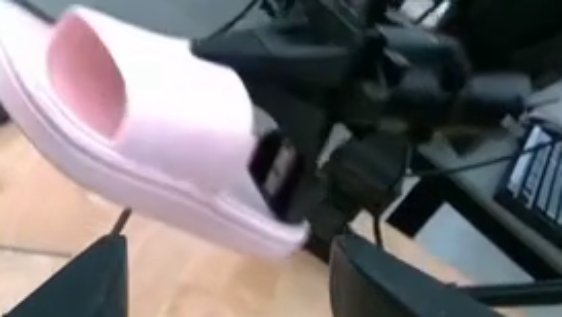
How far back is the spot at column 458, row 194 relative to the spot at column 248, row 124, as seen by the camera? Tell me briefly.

78.4 cm.

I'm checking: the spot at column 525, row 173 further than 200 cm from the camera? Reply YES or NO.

NO

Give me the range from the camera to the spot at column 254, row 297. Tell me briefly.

Close to 69.8 cm.

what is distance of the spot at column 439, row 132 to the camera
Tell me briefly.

Close to 42.0 cm.

